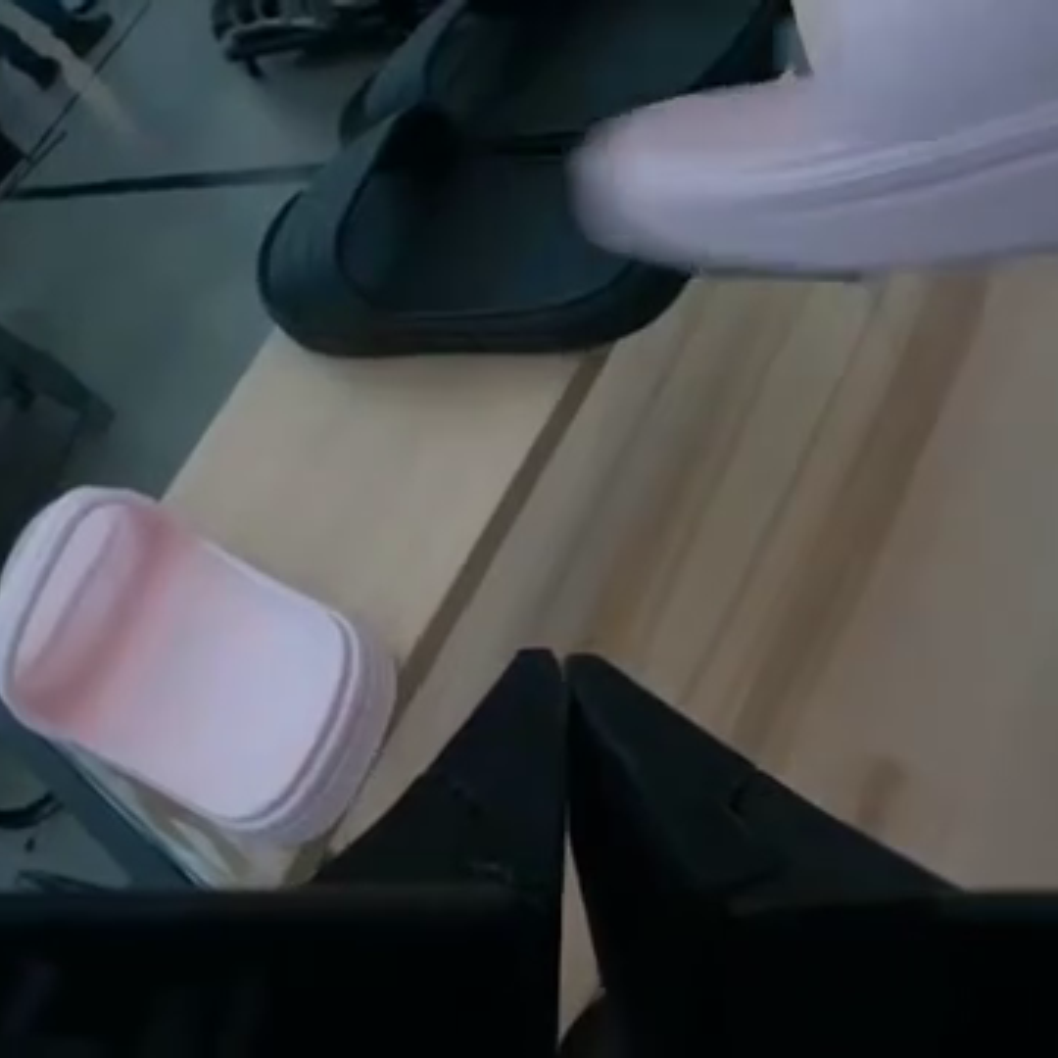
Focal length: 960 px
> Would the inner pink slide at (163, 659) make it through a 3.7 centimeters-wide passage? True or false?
False
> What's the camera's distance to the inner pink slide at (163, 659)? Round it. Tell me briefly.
36 centimeters from the camera.
